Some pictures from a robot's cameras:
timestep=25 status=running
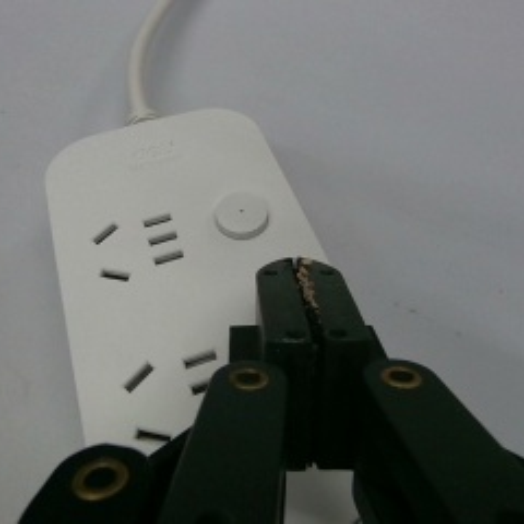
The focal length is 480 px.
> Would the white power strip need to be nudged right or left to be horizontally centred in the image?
right
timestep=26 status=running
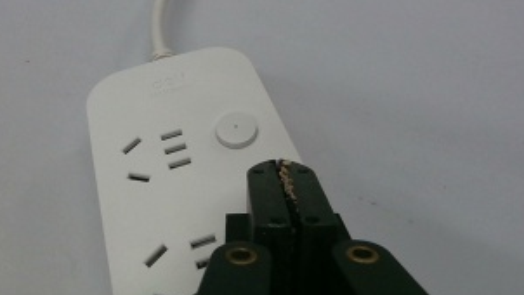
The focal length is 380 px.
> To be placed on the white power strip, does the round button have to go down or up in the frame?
down
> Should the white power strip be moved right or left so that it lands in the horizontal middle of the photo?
right
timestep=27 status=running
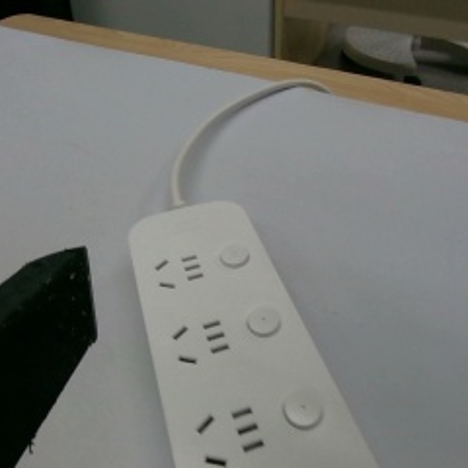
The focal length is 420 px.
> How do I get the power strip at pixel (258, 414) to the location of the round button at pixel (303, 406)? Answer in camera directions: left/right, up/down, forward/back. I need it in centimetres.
1.7 centimeters right, 0.3 centimeters up, 0.0 centimeters back
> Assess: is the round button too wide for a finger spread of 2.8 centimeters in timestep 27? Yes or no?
no
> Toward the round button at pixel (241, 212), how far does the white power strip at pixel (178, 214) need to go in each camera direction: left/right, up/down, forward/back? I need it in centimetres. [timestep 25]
1.7 centimeters right, 0.0 centimeters up, 0.2 centimeters back
